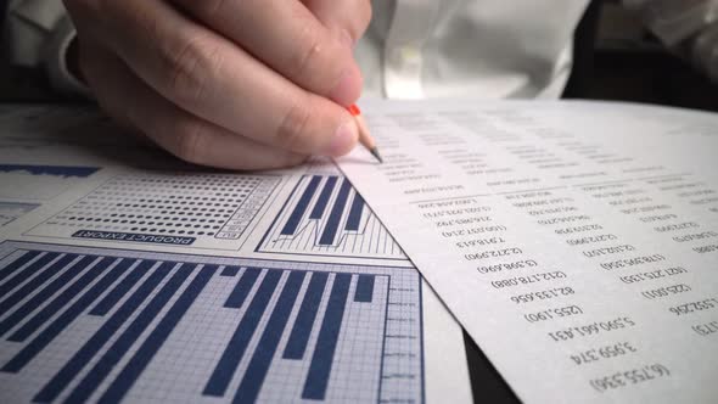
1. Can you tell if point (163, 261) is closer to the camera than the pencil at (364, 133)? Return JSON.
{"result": true}
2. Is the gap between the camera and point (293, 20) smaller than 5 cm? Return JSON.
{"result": false}
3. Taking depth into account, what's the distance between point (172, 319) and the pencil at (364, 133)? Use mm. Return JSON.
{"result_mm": 91}
